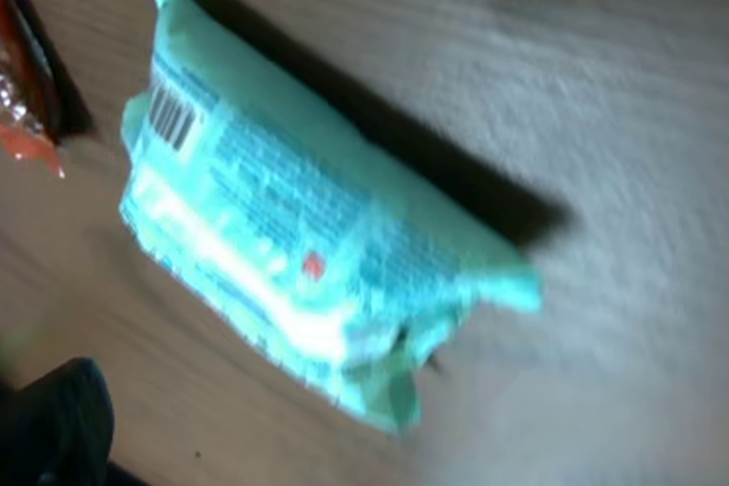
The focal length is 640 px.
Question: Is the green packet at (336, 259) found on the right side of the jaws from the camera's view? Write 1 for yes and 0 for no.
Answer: 0

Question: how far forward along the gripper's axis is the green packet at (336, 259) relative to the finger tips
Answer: about 53mm

